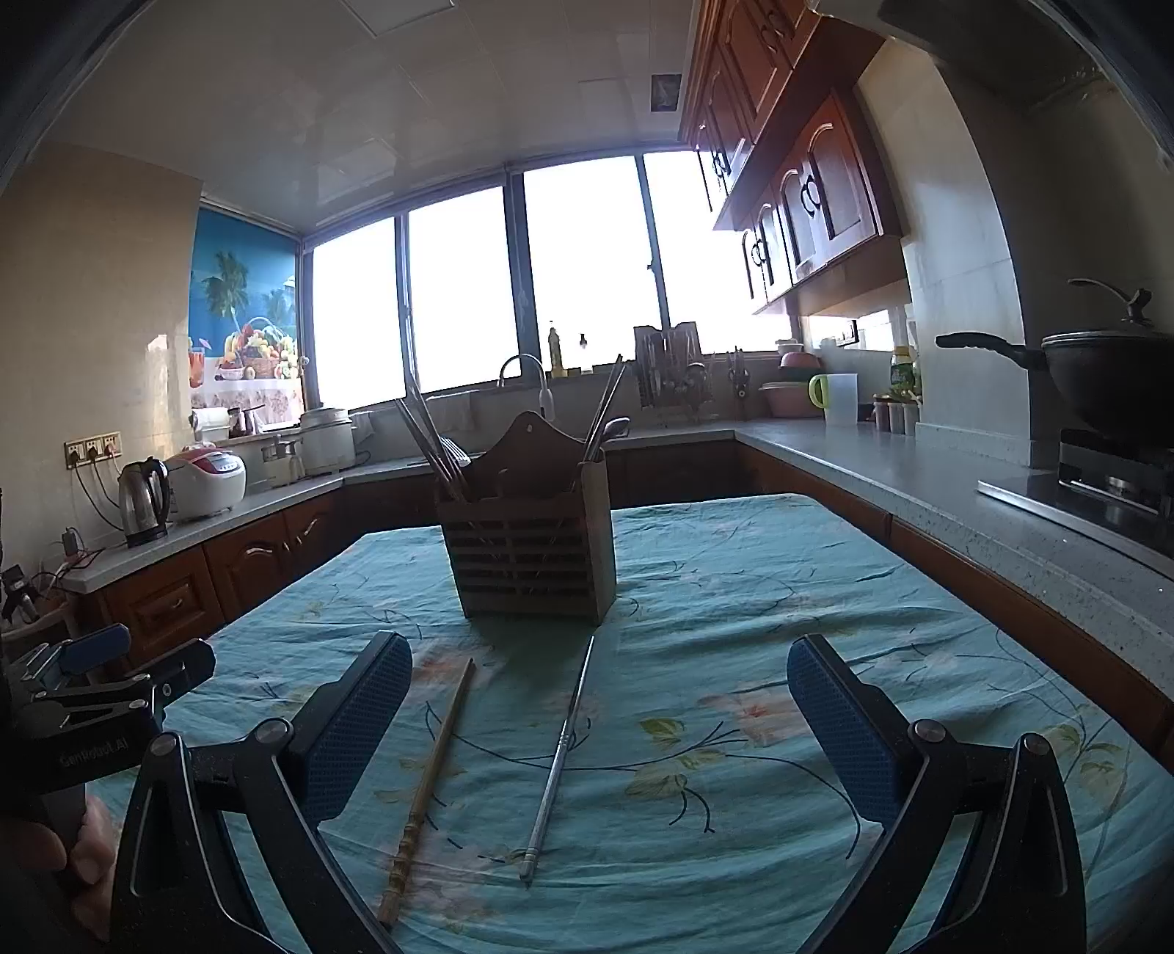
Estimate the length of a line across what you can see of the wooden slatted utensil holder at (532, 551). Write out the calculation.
Actual size ≈ 18.7 cm
Edges: (516, 418), (532, 614)
Size in the image = √((532 - 516)² + (614 - 418)²) = 197 px
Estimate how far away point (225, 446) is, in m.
1.414
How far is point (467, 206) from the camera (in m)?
1.966
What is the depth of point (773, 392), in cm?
164.7
